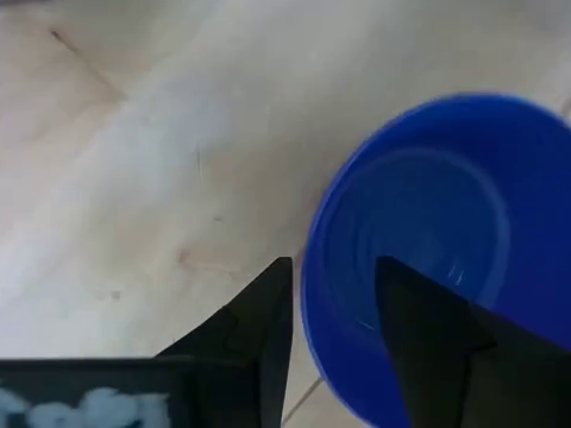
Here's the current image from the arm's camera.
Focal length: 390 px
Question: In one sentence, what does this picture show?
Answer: It shows a blurry close-up view from above of a dark gripper at a blue bowl-like container on a pale surface.

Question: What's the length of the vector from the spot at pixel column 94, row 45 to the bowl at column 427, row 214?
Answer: 14.5 centimeters

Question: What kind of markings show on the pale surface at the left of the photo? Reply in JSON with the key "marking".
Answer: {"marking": "faint brownish streaks and spots"}

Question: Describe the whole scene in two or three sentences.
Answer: A round, blue, open container sits on a pale surface with faint brownish marks, seen from above. Two dark gripper fingers reach in from the bottom of the view, one of them overlapping the container. The image is rather blurry, and a dark strip with some light bluish shapes is at the bottom left.

